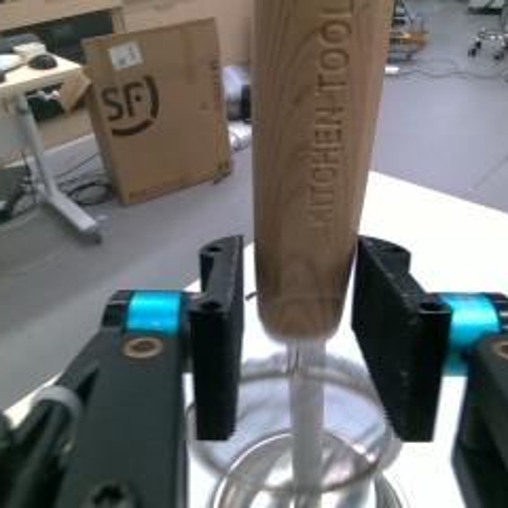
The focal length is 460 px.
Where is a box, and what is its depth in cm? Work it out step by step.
Pixel: (155, 94)
Opposite edges: (145, 31), (172, 190)
Span in pixels = sqrt((172 - 145)^2 + (190 - 31)^2) = 161 px
Real span: about 62.6 cm
Depth = focal length * real span / span in pixels = 460 * 62.6 / 161 = 178.9 cm
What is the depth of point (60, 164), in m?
2.283
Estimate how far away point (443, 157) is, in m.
2.133
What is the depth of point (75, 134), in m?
2.483
